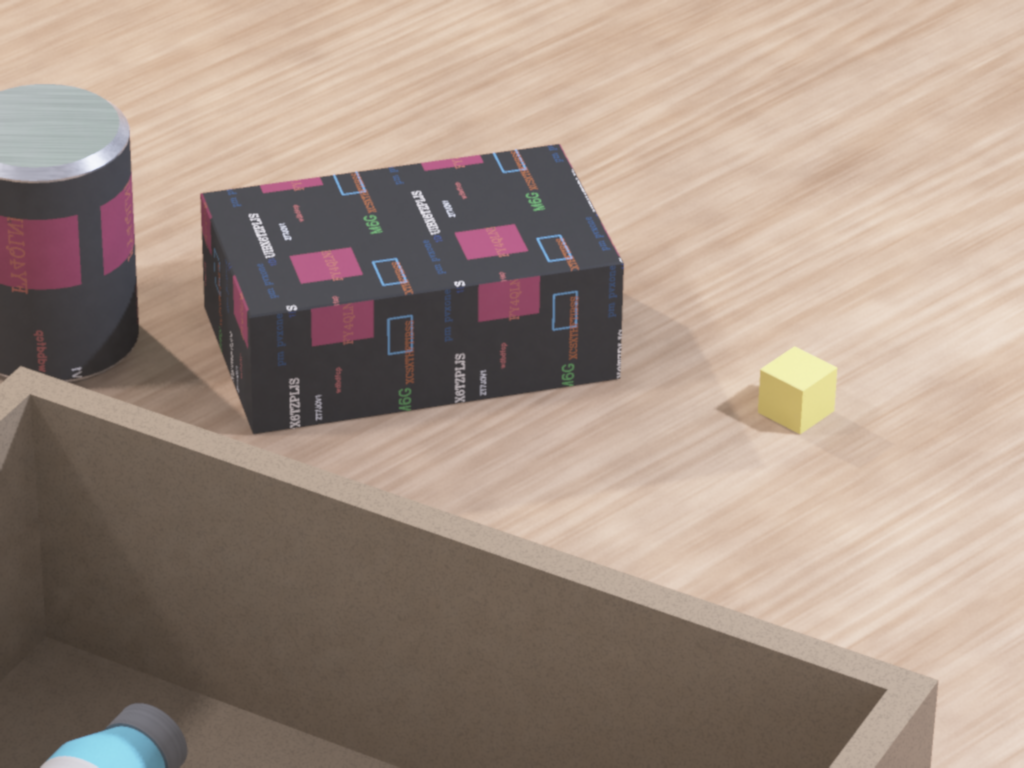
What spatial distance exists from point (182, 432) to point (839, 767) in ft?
0.979

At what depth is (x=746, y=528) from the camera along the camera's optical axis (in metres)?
1.717

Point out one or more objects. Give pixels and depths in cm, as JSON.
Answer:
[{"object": "box", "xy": [410, 287], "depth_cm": 174.9}]

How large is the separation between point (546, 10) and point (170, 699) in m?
0.551

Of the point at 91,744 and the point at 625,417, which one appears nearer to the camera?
the point at 91,744

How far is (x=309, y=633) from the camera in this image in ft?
5.167

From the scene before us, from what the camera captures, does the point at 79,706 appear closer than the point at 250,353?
Yes

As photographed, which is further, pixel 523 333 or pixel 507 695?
pixel 523 333

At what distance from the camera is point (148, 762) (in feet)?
5.046

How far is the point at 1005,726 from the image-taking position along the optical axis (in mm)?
1617

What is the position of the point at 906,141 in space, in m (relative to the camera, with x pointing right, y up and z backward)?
(0.184, 0.113, -1.961)

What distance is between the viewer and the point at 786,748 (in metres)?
1.484

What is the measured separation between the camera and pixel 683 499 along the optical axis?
5.686ft

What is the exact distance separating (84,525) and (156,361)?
0.213 meters

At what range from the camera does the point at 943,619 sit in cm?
167.0

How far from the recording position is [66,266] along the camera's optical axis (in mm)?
1755

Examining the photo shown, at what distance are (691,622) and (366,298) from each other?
31.7 cm

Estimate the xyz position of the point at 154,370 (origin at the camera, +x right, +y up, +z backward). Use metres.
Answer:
(-0.153, 0.006, -1.803)
